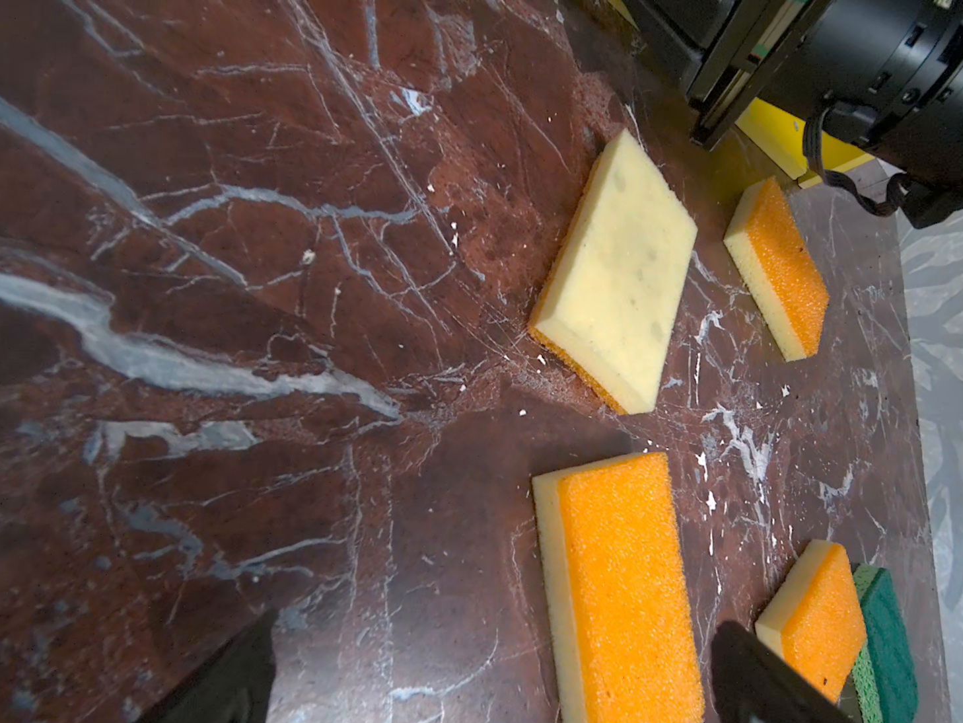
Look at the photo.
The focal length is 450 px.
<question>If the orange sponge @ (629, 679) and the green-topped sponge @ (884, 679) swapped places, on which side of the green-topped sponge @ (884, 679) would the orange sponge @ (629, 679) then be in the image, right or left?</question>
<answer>right</answer>
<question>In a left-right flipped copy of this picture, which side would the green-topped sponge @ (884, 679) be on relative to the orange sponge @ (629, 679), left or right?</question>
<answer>left</answer>
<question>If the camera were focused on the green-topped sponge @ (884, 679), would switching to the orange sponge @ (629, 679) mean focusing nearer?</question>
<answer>yes</answer>
